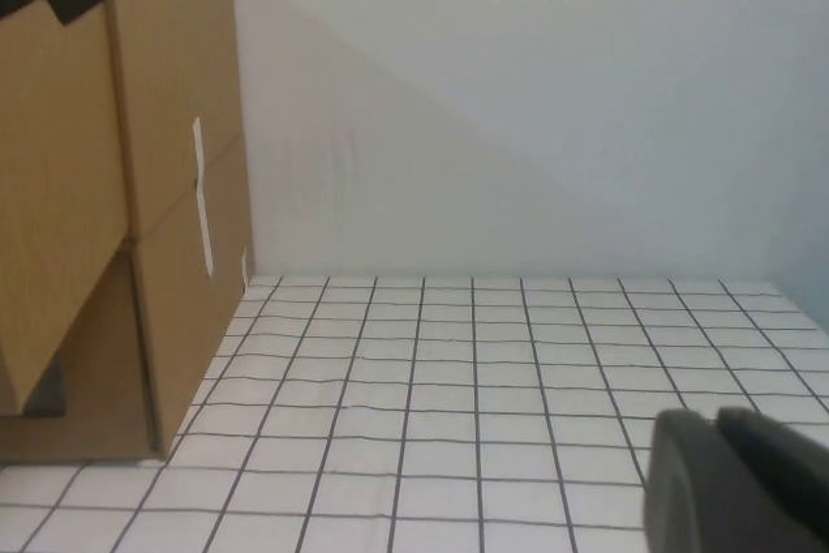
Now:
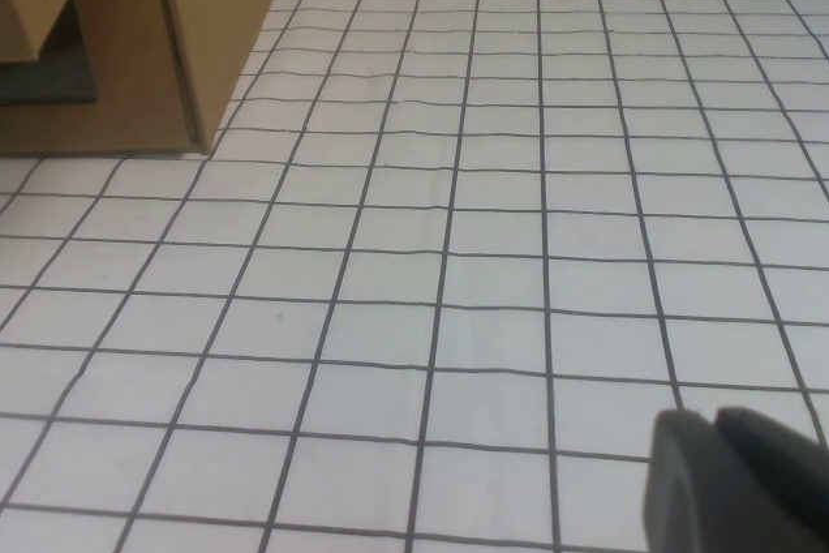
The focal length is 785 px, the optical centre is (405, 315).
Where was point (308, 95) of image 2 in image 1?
[264, 400]
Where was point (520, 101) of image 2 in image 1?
[458, 406]
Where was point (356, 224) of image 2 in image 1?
[303, 535]
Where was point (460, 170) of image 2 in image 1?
[403, 476]
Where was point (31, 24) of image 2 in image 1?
[21, 383]
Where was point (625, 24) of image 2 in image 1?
[548, 334]
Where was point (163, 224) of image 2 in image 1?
[114, 537]
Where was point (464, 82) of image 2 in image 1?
[408, 388]
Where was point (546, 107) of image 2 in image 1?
[481, 413]
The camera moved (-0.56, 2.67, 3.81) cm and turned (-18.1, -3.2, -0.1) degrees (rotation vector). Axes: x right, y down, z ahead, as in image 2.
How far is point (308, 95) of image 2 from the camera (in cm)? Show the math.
Match in image 1: (264, 400)
Lens distortion: small
With the camera's turn undone = (264, 400) rotated by (18.1, 3.2, 0.1) degrees = (307, 149)
Shift in y = 149 − 95 = 54 px
Pixels from centre = 149 − 315 = -166 px
Depth = (focal length × move down − pixels from centre × move ahead) ÷ shift = (785 × 2.67 − (-166) × 3.81) ÷ 54 = (2095.95 − (-632.46)) ÷ 54 = 2728.41 ÷ 54 = 50.5 cm
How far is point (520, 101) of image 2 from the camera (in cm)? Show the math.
Match in image 1: (458, 406)
Lens distortion: small
With the camera's turn undone = (458, 406) rotated by (18.1, 3.2, 0.1) degrees = (504, 155)
Shift in y = 155 − 101 = 54 px
Pixels from centre = 155 − 315 = -160 px
Depth = (focal length × move down − pixels from centre × move ahead) ÷ shift = (785 × 2.67 − (-160) × 3.81) ÷ 54 = (2095.95 − (-609.6)) ÷ 54 = 2705.55 ÷ 54 = 50.1 cm
